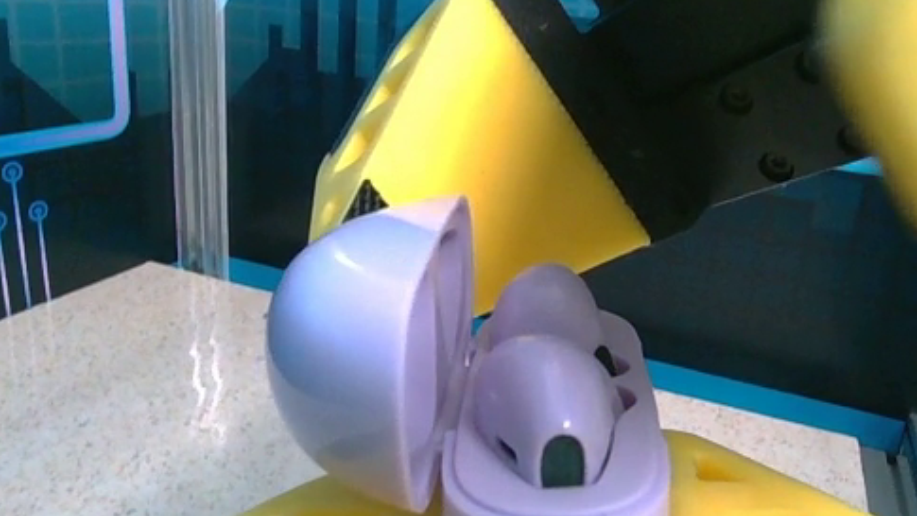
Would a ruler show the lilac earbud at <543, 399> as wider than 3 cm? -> no
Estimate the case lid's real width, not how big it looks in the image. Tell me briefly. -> In reality, the case lid is 2 cm wide.
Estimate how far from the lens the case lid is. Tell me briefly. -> The case lid is at a depth of 6 cm.
